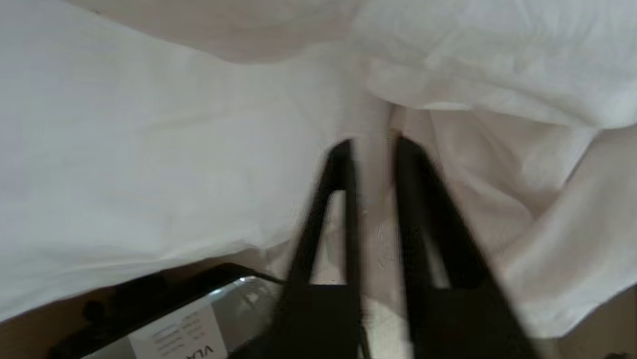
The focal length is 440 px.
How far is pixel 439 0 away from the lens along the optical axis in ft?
0.411

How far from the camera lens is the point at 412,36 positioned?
0.135 meters

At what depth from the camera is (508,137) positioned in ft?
0.693

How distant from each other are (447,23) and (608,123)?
0.106 metres

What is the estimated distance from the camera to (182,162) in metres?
0.217

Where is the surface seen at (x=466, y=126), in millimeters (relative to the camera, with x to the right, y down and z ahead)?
(77, -28, 226)

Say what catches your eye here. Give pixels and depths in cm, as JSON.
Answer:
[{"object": "duvet", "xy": [511, 23], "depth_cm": 13.2}]

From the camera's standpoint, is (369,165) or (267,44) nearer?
(267,44)

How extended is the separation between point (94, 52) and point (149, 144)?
45 millimetres

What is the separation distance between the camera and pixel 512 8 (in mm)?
128

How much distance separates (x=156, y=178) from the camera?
8.37 inches

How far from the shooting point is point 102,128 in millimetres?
192

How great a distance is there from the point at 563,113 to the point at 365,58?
0.088 metres

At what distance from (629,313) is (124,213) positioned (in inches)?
55.89

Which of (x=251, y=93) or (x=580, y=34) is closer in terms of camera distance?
(x=580, y=34)

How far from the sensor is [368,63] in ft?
0.574

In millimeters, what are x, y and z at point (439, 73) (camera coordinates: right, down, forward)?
(45, -39, 160)

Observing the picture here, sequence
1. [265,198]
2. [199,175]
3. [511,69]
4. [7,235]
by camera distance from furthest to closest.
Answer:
[265,198]
[199,175]
[7,235]
[511,69]
